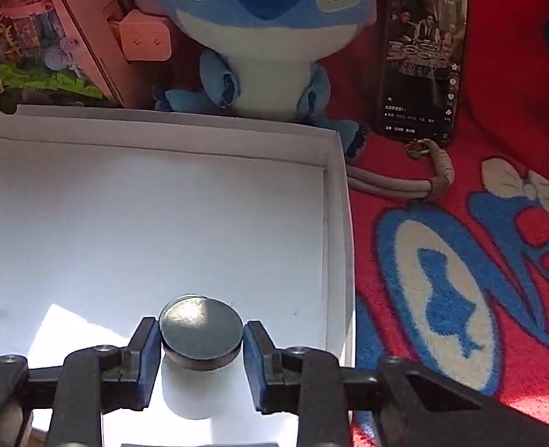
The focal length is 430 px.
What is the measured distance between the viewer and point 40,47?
28.2cm

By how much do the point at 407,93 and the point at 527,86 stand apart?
132 millimetres

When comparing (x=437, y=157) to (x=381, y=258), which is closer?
(x=381, y=258)

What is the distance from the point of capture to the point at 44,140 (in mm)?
310

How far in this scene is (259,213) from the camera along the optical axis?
282mm

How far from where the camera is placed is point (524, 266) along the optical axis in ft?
0.92

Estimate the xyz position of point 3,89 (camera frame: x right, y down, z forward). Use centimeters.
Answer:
(-22.0, -11.3, 29.9)

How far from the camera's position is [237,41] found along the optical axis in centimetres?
26.7

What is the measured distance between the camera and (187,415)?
19.2cm

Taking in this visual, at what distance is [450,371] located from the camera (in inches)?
8.73

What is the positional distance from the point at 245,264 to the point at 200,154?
4.02 inches

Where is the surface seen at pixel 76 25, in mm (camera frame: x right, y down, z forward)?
(-130, -137, 253)

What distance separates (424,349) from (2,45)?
37.4cm

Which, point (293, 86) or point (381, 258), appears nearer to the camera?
point (381, 258)

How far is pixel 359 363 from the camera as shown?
0.22m

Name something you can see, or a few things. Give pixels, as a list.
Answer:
- flat black round cap (200,329)

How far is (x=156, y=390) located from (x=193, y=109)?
0.637ft

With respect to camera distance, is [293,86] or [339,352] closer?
[339,352]
